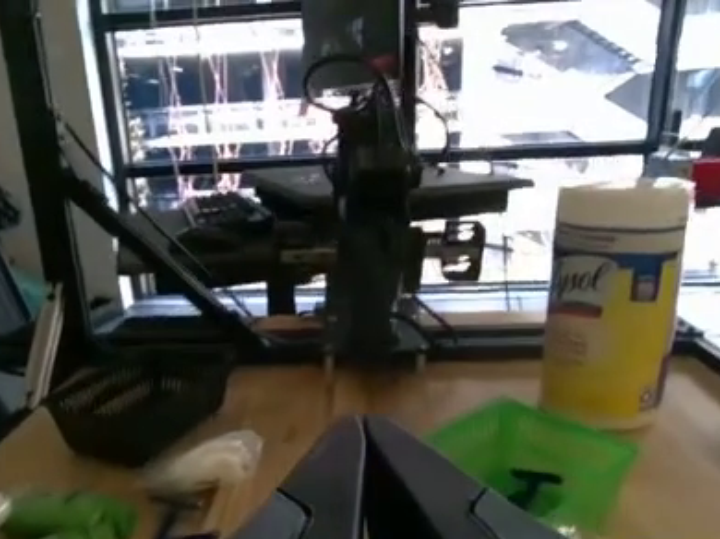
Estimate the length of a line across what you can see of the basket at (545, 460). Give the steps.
Actual span: about 12.2 cm
Edges: (441, 430), (616, 492)
Span in pixels = sqrt((616 - 441)^2 + (492 - 430)^2) = 186 px
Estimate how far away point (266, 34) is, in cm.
322.8
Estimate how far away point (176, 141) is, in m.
3.444
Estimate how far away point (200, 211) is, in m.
1.244
